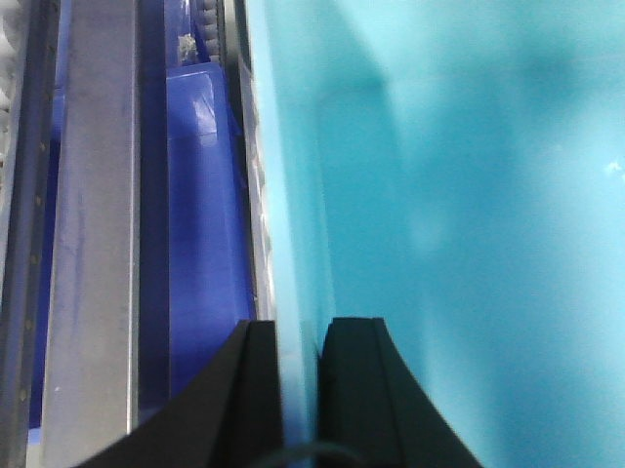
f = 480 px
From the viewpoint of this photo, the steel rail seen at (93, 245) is 22cm away.
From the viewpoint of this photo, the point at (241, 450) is 8cm away.
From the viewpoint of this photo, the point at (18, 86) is 31cm away.
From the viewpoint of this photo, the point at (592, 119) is 20cm away.
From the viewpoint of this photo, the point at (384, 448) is 7cm away.
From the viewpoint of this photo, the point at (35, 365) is 26cm away.
